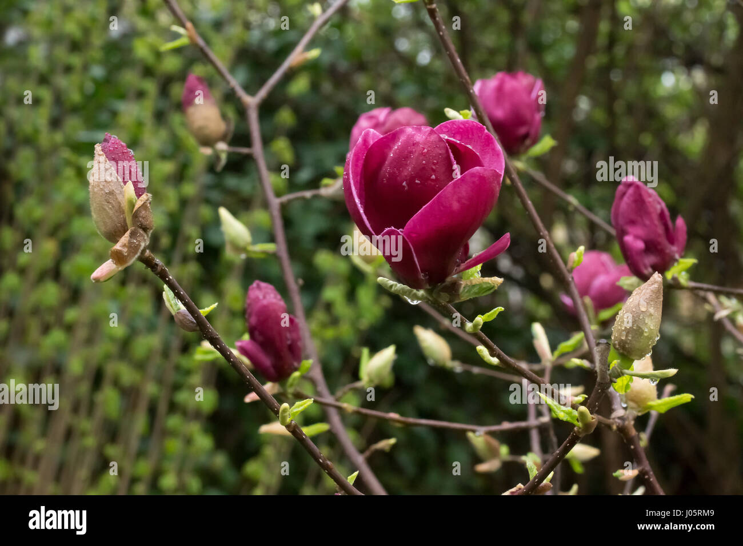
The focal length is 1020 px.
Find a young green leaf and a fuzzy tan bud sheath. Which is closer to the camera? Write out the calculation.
Young green leaf: pixel (668, 402), depth ≈ 55.7 cm
Fuzzy tan bud sheath: pixel (118, 205), depth ≈ 50.5 cm
Comparison: 50.5 < 55.7
Closer: fuzzy tan bud sheath
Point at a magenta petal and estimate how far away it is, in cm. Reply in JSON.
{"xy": [452, 220], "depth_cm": 49.8}
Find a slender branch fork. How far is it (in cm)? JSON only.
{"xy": [427, 421], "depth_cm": 72.2}
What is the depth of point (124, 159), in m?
0.52
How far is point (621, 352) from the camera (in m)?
0.51
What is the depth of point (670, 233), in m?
0.70
